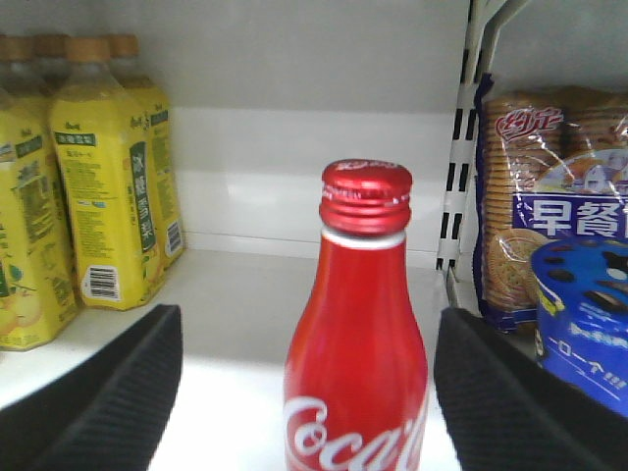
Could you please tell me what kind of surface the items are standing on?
A white shelf

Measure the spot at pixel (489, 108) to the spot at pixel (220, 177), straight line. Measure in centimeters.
about 25.6 cm

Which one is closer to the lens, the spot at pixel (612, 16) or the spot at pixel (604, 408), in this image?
the spot at pixel (604, 408)

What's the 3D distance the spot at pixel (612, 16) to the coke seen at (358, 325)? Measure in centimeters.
about 35.6 cm

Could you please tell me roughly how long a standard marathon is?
About 42.2 kilometres

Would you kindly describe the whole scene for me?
A red bottle with white lettering stands in the middle of a white shelf, with dark, blurry gripper fingers on either side in the foreground. Several yellow bottles or cartons are grouped on the left. On the right, there are blue packages, one with white Chinese characters and pictures of brown food.

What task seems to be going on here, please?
Probably picking up or placing an item

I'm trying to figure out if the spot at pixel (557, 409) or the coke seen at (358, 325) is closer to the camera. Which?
the spot at pixel (557, 409)

